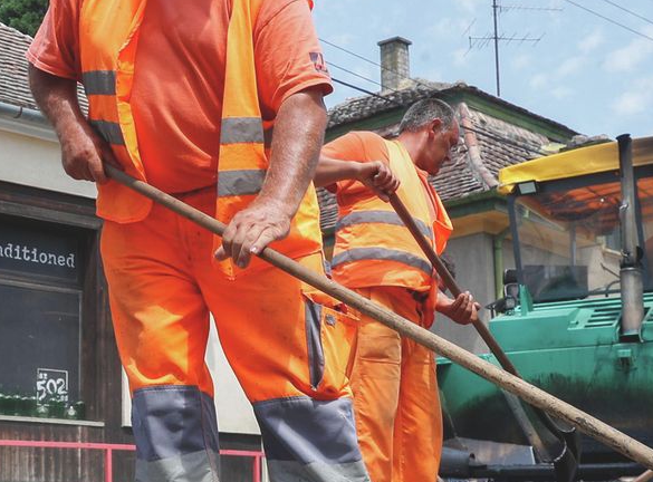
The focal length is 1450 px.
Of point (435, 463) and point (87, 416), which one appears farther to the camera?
point (87, 416)

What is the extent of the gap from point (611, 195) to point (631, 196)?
1.12 feet

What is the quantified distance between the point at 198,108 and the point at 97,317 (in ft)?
39.7

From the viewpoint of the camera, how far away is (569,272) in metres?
8.65

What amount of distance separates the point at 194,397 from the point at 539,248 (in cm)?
540

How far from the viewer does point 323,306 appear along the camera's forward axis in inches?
150

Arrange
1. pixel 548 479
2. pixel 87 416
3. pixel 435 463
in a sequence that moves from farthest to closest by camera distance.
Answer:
1. pixel 87 416
2. pixel 548 479
3. pixel 435 463

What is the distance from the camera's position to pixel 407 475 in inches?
232

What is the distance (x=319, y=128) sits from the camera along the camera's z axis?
373cm

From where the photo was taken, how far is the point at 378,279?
575cm

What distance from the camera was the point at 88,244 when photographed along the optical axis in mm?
15939

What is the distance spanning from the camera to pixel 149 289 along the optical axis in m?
3.78

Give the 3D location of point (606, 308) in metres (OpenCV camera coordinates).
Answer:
(1.57, 0.38, 8.09)

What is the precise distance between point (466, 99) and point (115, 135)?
809 inches

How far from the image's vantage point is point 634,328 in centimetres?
775

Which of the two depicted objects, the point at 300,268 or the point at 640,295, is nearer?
the point at 300,268

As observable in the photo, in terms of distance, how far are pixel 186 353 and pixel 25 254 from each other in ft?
38.9

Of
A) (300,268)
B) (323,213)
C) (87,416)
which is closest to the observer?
(300,268)

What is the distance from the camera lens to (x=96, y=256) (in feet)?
51.8

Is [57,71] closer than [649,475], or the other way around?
[57,71]

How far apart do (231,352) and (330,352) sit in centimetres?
26

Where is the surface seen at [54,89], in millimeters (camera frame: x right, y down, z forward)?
(-746, -415, 4021)

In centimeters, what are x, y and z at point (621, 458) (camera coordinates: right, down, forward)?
(152, 112, 746)
